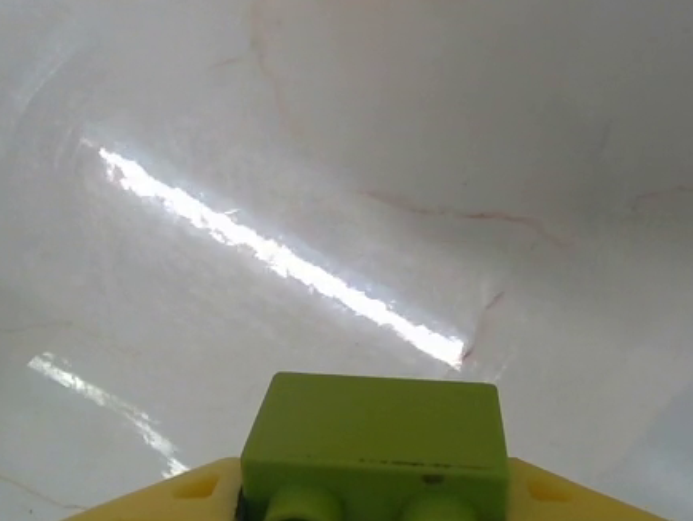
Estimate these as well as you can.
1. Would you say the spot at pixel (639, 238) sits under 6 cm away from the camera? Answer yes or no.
No
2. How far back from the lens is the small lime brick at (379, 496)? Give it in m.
0.072 m
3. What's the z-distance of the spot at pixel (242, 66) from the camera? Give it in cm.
13.0 cm
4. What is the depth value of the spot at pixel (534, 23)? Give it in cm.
11.5 cm
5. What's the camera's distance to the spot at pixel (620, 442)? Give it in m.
0.145 m
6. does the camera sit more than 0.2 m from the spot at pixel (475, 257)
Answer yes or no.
No
